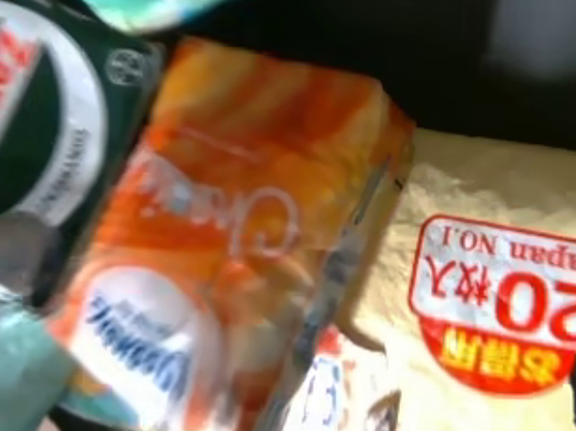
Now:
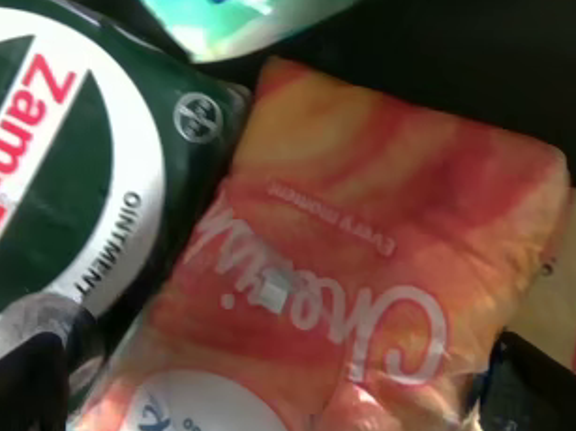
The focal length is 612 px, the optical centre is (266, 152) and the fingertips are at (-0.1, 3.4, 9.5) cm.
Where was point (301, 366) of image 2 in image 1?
[197, 251]
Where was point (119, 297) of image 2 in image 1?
[71, 211]
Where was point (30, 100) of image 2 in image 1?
out of view
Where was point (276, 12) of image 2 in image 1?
out of view
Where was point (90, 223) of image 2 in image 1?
[47, 156]
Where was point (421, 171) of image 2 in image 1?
[282, 105]
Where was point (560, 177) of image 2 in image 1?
[378, 99]
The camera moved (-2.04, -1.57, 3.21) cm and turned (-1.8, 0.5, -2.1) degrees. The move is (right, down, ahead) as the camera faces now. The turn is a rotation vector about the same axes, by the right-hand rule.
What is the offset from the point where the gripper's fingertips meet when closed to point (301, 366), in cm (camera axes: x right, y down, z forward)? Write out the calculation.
Same point in image 1: (197, 251)
Lens distortion: small
Corrected for the turn = (197, 251) rotated by (1.8, -0.5, 2.1) degrees = (189, 229)
Disparity in y = 229 - 366 = -137 px
Pixels from centre = 229 - 152 = 77 px
Depth = (focal length * move down - pixels from centre * move ahead) / disparity = (612 * (-1.57) - 77 * 3.21) / (-137) = (-960.84 - 247.17) / (-137) = -1208.01 / (-137) = 8.8 cm
Right of the camera = (x - centre x) * depth / focal length = (301 - 266) * 8.8 / 612 = 0.5 cm
Down from the camera = (y - centre y) * depth / focal length = (366 - 152) * 8.8 / 612 = 3.1 cm
Offset = (right, down, depth) - fingertips = (0.5, 3.1, 8.8) - (-0.1, 3.4, 9.5) = (0.6, -0.3, -0.7) cm
Is that point where the fingertips would close? yes
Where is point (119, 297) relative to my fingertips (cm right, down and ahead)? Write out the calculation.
Same point in image 1: (71, 211)
Lens distortion: small
Corrected for the turn = (71, 211) rotated by (1.8, -0.5, 2.1) degrees = (64, 185)
Disparity in y = 185 - 297 = -112 px
Pixels from centre = 185 - 152 = 33 px
Depth = (focal length * move down - pixels from centre * move ahead) / disparity = (612 * (-1.57) - 33 * 3.21) / (-112) = (-960.84 - 105.93) / (-112) = -1066.77 / (-112) = 9.5 cm
Right of the camera = (x - centre x) * depth / focal length = (119 - 266) * 9.5 / 612 = -2.3 cm
Down from the camera = (y - centre y) * depth / focal length = (297 - 152) * 9.5 / 612 = 2.3 cm
Offset = (right, down, depth) - fingertips = (-2.3, 2.3, 9.5) - (-0.1, 3.4, 9.5) = (-2.2, -1.1, 0.0) cm
Is that point where the fingertips would close? maybe
